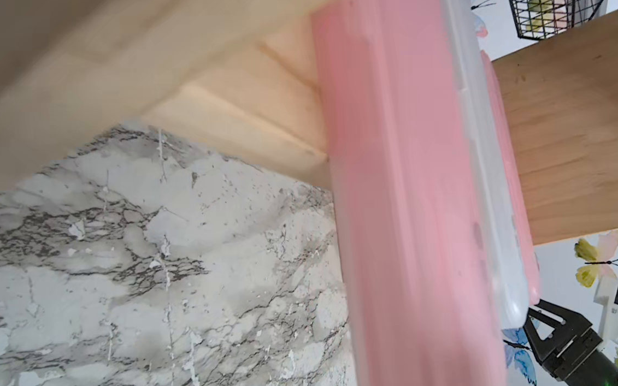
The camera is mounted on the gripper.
(1) Could you work out the distance between the point at (613, 378) and the point at (99, 286) in millimeters? Roughly is fine. Don't use digits.
Solution: four hundred seventy-seven millimetres
(2) i need the depth for the point at (1, 266)
Report lengths in millimeters. Roughly is fine. Don't use digits.
Solution: two hundred twenty-six millimetres
(3) Is the point at (99, 286) nearer the camera than the point at (613, 378), or is it the reverse?
Solution: the point at (99, 286)
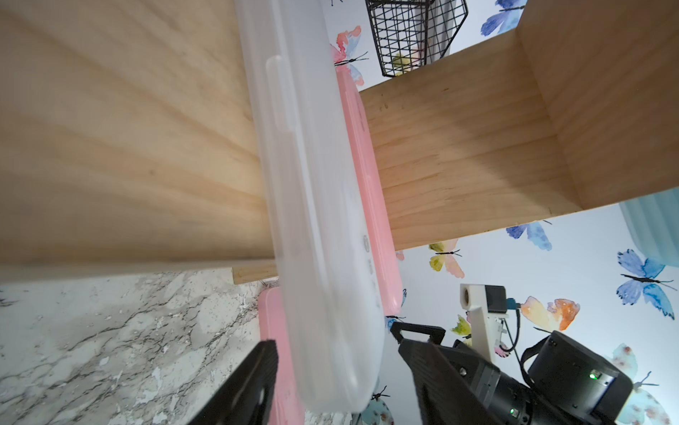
(4) Could you work out the distance between the point at (465, 184) and the point at (211, 72) in millimeters? Roughly is fine. Don't use digits.
Solution: two hundred sixty-two millimetres
(5) i need the depth for the point at (81, 411)
Report lengths in millimeters. Roughly is fine. Don't use digits.
Solution: one hundred eighty-one millimetres
(6) Is the point at (255, 225) nearer the camera than the point at (465, 184), or is it the reverse?
Solution: the point at (255, 225)
